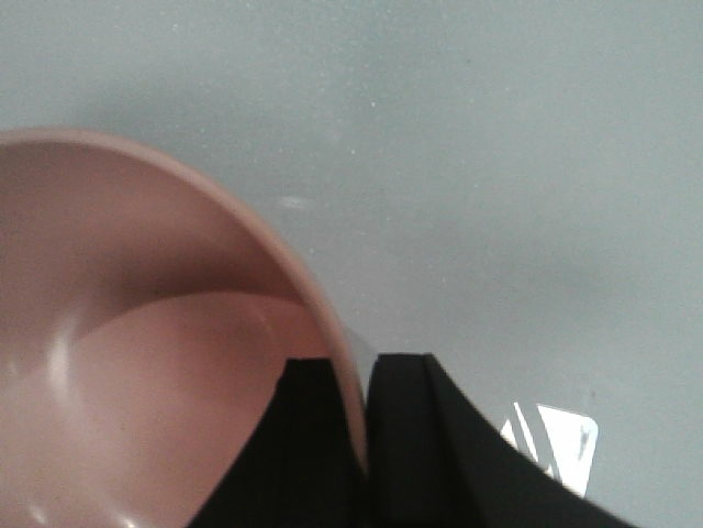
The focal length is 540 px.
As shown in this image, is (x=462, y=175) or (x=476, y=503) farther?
(x=462, y=175)

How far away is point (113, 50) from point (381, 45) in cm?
9.7

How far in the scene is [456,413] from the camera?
0.093 m

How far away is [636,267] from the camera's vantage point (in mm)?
167

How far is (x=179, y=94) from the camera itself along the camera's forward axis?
0.629ft

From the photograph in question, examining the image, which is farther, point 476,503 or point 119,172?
point 119,172

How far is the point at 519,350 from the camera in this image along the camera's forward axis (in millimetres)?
173

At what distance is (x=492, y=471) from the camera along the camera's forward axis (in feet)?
0.250

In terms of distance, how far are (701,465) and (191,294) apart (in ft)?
0.529

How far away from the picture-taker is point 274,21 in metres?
0.187

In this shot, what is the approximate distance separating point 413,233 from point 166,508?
0.109 meters

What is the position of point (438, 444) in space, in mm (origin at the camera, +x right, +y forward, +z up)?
(15, 90, -32)

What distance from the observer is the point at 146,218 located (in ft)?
0.462

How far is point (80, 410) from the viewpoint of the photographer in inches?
6.23

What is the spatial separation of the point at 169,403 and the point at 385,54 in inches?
5.09

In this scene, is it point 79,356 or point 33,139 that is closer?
point 79,356

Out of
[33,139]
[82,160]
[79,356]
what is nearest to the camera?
[82,160]

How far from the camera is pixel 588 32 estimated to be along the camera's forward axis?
0.170 meters

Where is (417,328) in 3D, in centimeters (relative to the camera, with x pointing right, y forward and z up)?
(2.3, 17.8, -2.5)

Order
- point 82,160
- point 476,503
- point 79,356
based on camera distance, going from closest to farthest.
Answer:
point 476,503
point 82,160
point 79,356

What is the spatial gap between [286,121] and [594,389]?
132 mm

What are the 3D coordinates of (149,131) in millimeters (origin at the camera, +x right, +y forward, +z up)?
(-71, 193, 42)

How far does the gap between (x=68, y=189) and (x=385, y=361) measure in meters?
0.086
